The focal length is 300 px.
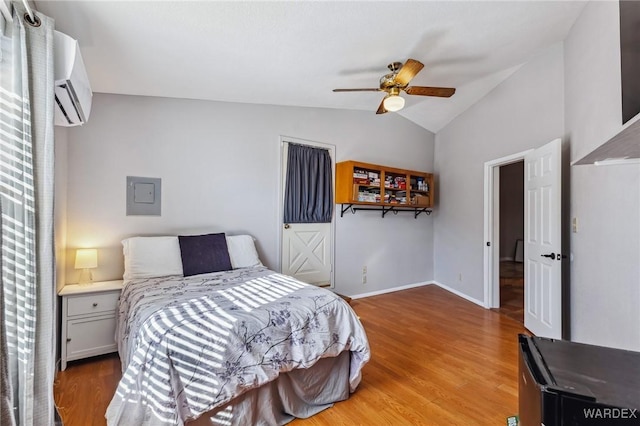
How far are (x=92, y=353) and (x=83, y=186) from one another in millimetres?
1515

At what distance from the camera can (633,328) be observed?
1938 mm

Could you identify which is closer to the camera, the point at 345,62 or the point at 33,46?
the point at 33,46

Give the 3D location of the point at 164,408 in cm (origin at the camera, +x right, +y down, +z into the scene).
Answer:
(-74, 93, 144)

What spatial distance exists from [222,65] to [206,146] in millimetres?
1073

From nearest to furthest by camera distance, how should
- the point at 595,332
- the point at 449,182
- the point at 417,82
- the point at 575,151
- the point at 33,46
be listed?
1. the point at 33,46
2. the point at 595,332
3. the point at 575,151
4. the point at 417,82
5. the point at 449,182

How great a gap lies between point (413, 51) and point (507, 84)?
1882mm

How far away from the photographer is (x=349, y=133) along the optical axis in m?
4.56

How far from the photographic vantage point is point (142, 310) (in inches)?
74.2

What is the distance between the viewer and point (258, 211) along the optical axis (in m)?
3.81

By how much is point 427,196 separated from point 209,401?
462 centimetres

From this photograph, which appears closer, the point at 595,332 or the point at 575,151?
the point at 595,332

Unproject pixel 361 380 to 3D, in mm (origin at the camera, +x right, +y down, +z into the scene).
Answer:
(322, 1301, 2340)

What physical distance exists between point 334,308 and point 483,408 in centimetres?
119

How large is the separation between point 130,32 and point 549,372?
2.82 meters

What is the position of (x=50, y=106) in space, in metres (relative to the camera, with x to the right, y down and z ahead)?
(-1.34, -0.53, 1.50)

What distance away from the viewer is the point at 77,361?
2.60m

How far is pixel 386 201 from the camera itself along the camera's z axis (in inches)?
184

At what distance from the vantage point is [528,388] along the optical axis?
33.0 inches

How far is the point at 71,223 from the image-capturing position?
2.81 meters

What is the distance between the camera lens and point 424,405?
6.72 feet

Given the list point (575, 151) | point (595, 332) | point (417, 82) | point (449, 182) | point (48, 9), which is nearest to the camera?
point (48, 9)

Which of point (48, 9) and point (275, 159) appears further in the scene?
point (275, 159)
